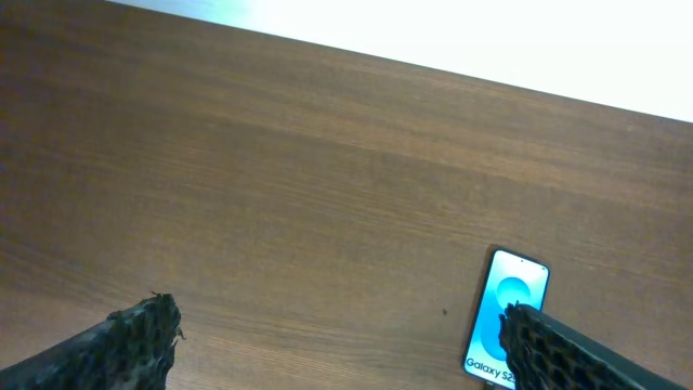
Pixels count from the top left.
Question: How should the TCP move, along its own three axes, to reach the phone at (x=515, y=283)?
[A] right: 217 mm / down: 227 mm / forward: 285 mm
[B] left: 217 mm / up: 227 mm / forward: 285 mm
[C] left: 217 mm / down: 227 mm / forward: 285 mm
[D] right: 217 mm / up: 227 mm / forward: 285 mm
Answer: A

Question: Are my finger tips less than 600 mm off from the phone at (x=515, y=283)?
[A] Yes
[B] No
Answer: A

